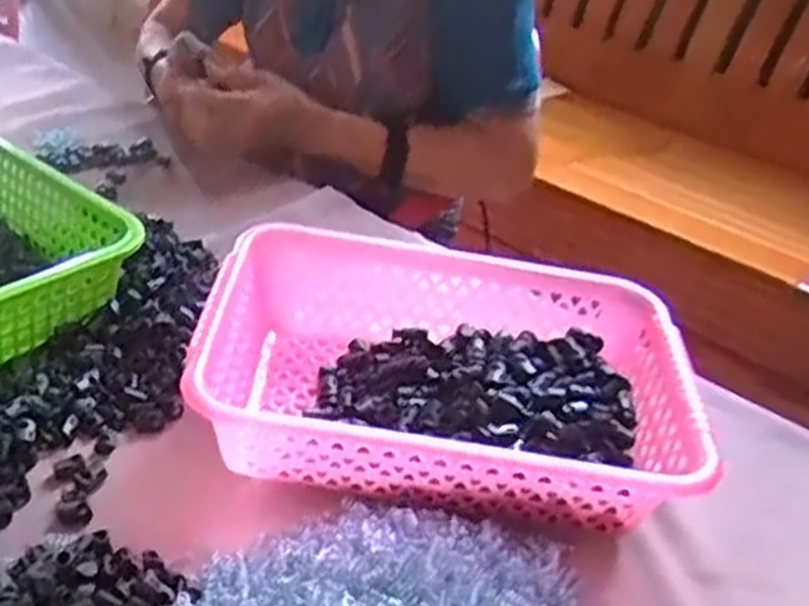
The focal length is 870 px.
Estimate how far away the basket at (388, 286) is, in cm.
58.9
